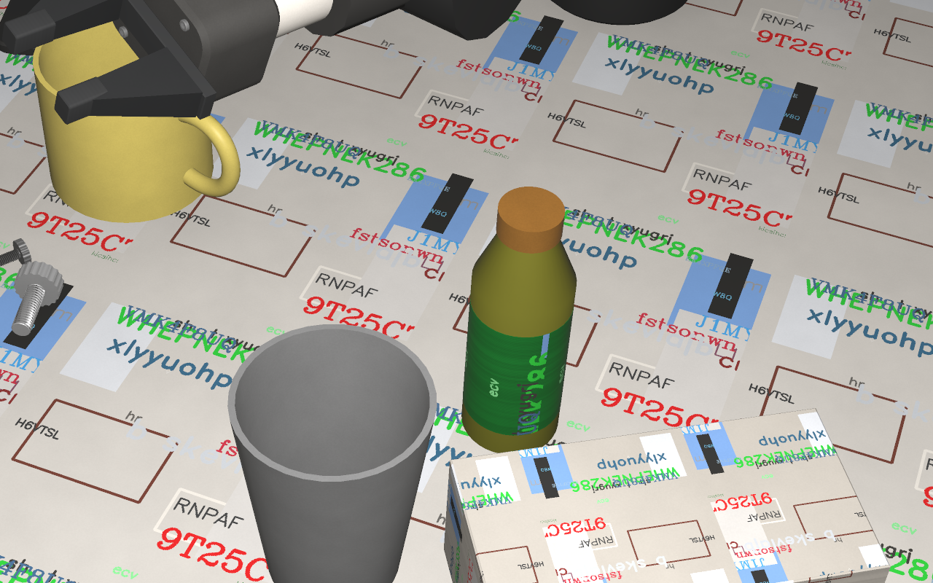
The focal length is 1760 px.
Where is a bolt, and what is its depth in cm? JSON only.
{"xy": [35, 293], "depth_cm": 90.6}
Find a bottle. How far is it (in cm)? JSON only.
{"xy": [519, 326], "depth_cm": 80.1}
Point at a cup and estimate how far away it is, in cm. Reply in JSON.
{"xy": [332, 430], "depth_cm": 80.5}
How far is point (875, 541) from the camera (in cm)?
75.6
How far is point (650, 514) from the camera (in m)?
0.76
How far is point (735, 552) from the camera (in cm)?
74.8
